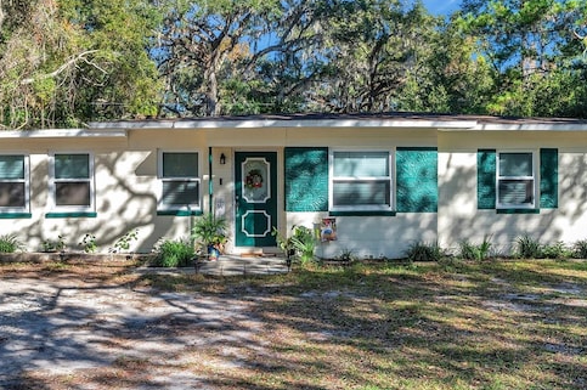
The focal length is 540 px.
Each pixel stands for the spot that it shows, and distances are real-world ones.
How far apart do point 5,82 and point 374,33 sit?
50.2ft

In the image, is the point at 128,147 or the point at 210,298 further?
the point at 128,147

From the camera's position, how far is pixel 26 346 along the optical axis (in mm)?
5311

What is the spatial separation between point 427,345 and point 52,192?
845 cm

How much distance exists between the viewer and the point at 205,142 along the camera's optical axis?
34.8 ft

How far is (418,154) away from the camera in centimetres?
1053

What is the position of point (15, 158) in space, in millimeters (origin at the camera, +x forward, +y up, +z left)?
(10780, 741, 5660)

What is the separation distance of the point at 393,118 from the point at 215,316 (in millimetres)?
5546

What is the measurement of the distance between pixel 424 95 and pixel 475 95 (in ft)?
7.10

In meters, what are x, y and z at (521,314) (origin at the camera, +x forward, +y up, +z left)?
(6.52, -1.43, -2.74)

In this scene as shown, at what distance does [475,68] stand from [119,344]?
23468mm

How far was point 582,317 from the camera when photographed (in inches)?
249

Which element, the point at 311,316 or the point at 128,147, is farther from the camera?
the point at 128,147

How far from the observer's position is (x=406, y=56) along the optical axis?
78.5 feet

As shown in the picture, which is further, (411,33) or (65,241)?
(411,33)

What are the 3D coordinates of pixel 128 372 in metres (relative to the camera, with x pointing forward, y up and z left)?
(4.56, -1.51, 1.41)

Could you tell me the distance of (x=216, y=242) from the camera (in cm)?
1016

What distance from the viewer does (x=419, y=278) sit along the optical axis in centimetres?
883

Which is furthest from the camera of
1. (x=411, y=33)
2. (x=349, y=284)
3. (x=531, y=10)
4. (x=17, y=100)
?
(x=411, y=33)

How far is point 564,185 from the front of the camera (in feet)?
37.1

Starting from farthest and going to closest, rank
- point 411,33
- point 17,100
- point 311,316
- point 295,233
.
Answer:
1. point 411,33
2. point 17,100
3. point 295,233
4. point 311,316

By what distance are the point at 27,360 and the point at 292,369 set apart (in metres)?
2.46

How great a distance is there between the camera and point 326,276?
8970mm
